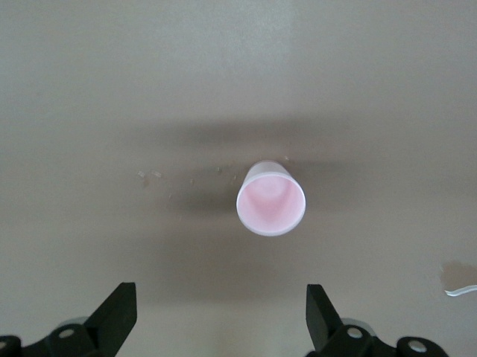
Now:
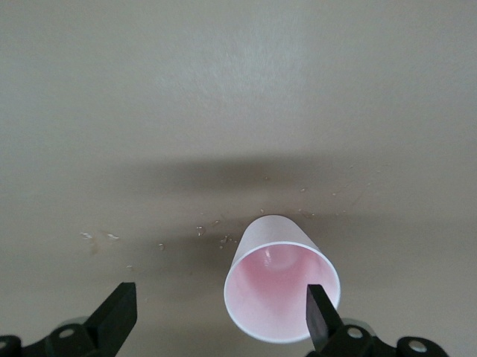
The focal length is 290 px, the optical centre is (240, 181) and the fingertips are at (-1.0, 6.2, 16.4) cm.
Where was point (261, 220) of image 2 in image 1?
[259, 163]
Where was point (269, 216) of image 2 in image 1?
[265, 161]
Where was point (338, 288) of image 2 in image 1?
[304, 206]
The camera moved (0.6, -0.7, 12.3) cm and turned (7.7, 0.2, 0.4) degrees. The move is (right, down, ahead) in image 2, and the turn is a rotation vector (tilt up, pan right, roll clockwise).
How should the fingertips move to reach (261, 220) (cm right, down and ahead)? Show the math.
In image 1: (259, 163)
Lens distortion: small, but there's too little parallax to triangulate reliably
Depth by eye ≈ 25.4 cm
Right of the camera = (x - centre x) × depth / focal length = (261 - 240) × 25.4 / 290 = 1.8 cm
Down from the camera = (y - centre y) × depth / focal length = (220 - 181) × 25.4 / 290 = 3.4 cm
Offset = (right, down, depth) - fingertips = (1.8, 3.4, 25.4) - (-1.0, 6.2, 16.4) = (2.8, -2.8, 9.0) cm
Would the fingertips close on that exact spot? no
